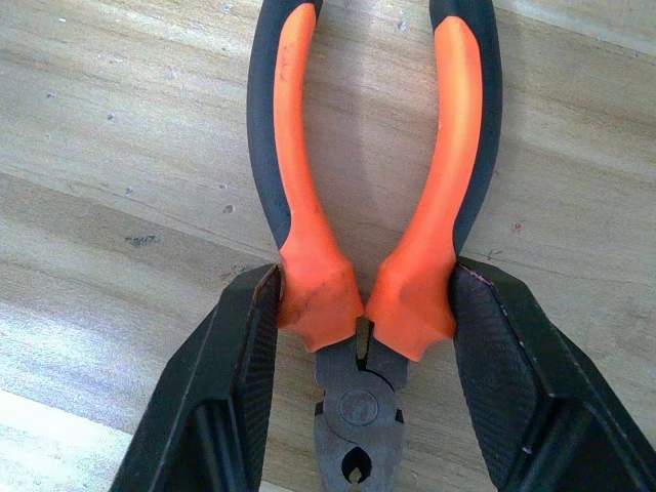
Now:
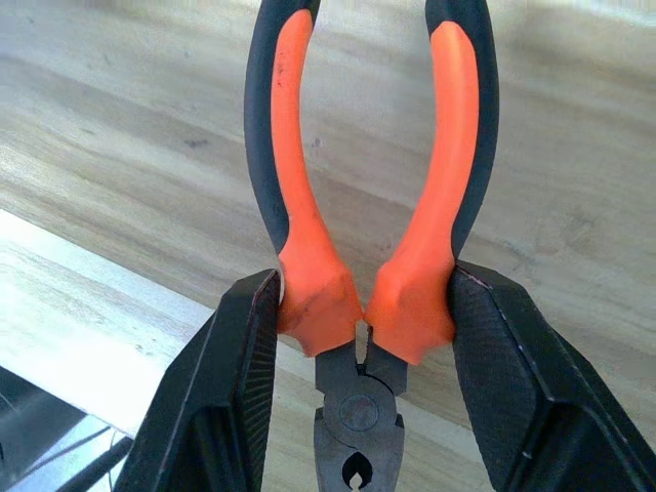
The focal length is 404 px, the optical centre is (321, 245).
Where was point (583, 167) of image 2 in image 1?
[640, 235]
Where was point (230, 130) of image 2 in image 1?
[200, 206]
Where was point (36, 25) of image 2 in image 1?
out of view
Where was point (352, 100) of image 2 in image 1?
[361, 163]
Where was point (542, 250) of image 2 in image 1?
[598, 336]
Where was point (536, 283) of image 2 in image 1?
hidden
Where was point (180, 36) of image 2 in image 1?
[113, 75]
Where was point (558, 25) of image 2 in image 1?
[607, 59]
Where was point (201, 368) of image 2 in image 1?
on the gripper
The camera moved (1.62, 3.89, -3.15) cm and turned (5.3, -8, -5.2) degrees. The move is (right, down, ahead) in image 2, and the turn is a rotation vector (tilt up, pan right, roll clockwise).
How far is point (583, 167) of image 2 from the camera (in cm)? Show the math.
In image 1: (640, 235)
Lens distortion: small
Corrected for the turn = (640, 235) rotated by (-5.3, 8, 5.2) degrees = (744, 310)
Parallax in x = 744 - 583 = 161 px
Pixels from centre = 744 - 321 = 423 px
Depth = (focal length · move right - pixels from centre · move ahead) / parallax = (404 · 1.62 - 423 · (-3.15)) / 161 = (654.48 - (-1332.45)) / 161 = 1986.93 / 161 = 12.3 cm
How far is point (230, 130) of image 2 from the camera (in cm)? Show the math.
In image 1: (200, 206)
Lens distortion: small
Corrected for the turn = (200, 206) rotated by (-5.3, 8, 5.2) degrees = (262, 236)
Parallax in y = 236 - 130 = 106 px
Pixels from centre = 236 - 245 = -9 px
Depth = (focal length · move down - pixels from centre · move ahead) / parallax = (404 · 3.89 - (-9) · (-3.15)) / 106 = (1571.56 - 28.35) / 106 = 1543.21 / 106 = 14.6 cm
